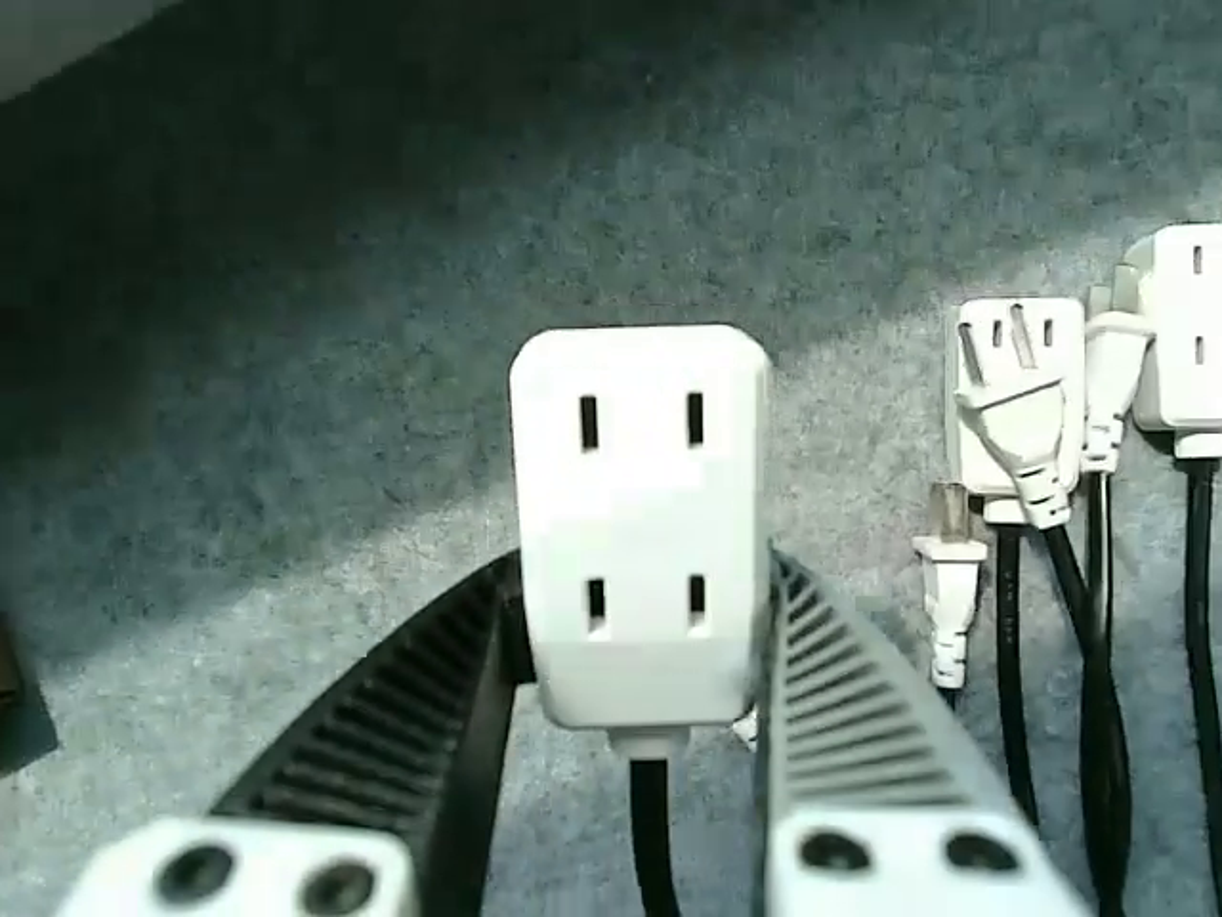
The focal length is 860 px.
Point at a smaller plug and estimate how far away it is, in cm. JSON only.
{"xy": [951, 554], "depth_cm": 22.3}
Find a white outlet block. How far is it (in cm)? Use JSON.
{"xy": [1054, 319], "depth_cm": 20.2}
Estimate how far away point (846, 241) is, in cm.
23.3
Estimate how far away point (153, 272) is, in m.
0.268
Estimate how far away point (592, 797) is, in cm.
24.1
